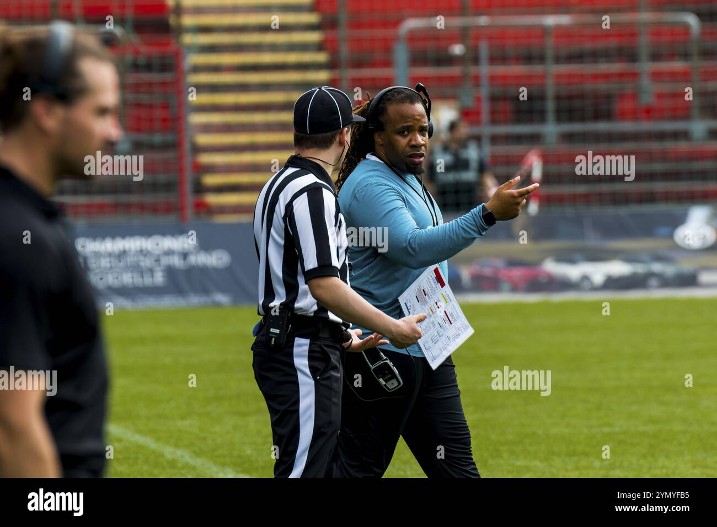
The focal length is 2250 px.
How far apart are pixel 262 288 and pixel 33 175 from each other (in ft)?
14.5

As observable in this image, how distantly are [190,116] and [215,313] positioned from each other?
28.0 feet

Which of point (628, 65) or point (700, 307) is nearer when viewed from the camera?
point (700, 307)

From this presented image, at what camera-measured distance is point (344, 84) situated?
40156 mm

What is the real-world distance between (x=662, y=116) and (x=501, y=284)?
9.35 m

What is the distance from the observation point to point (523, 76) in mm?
41750

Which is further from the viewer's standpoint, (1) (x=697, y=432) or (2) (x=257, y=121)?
(2) (x=257, y=121)

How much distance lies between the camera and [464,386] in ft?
69.2

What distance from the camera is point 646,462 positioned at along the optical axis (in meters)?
14.7

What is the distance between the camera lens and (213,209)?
4012 cm

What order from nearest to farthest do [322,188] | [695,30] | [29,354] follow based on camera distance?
[29,354] < [322,188] < [695,30]

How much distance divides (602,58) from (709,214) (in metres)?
9.12

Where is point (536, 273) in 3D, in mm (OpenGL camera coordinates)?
(2753, -149, -34687)

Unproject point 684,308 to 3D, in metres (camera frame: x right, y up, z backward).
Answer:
(4.59, -0.63, -31.59)

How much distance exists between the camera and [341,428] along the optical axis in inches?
412

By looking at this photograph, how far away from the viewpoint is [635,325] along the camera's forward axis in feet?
94.0

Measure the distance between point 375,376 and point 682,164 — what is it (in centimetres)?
3146

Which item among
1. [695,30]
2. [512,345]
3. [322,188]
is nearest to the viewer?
[322,188]

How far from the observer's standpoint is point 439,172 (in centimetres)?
3619

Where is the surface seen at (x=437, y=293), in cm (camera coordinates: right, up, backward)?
(35, -14, -1012)

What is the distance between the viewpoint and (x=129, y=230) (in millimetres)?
33906

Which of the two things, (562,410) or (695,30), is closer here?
(562,410)
